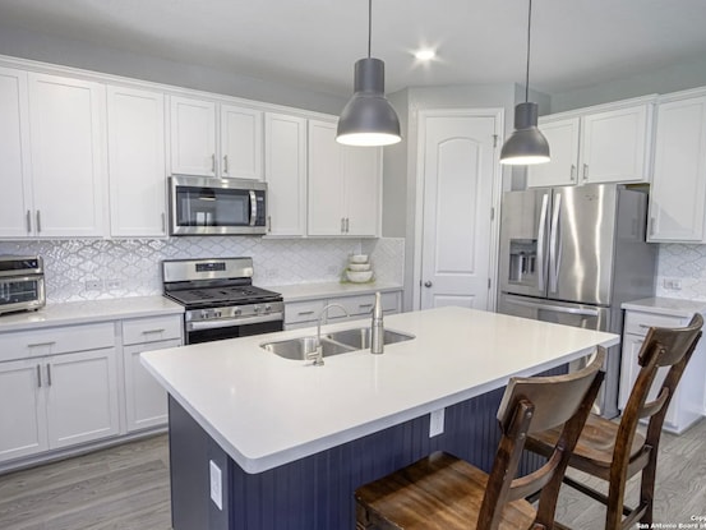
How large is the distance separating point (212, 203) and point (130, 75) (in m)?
1.13

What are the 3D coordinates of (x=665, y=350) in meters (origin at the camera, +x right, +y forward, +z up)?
(1.05, 1.56, -0.29)

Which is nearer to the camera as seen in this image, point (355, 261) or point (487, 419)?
point (487, 419)

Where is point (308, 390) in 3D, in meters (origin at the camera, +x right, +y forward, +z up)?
(-0.15, 1.49, -0.41)

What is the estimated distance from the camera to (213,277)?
3666 millimetres

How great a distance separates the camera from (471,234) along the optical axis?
4.07 m

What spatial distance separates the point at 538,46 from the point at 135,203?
3038mm

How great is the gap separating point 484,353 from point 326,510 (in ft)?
2.98

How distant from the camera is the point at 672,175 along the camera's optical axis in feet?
11.1

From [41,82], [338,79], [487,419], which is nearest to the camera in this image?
[487,419]

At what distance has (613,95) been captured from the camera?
4.03 m

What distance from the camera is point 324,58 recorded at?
3.45 meters

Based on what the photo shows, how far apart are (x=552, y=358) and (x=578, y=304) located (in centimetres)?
171

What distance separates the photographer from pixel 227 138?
135 inches

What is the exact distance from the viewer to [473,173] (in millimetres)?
4044

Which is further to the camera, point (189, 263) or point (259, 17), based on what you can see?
point (189, 263)

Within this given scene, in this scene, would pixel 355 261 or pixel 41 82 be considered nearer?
pixel 41 82

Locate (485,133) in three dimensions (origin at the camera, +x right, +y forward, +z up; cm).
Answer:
(116, 401, 115)

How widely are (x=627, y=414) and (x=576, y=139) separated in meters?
2.79

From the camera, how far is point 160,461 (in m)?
2.70

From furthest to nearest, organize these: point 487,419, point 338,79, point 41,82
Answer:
point 338,79, point 41,82, point 487,419

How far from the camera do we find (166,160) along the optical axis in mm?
3177

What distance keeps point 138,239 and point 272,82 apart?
185 centimetres
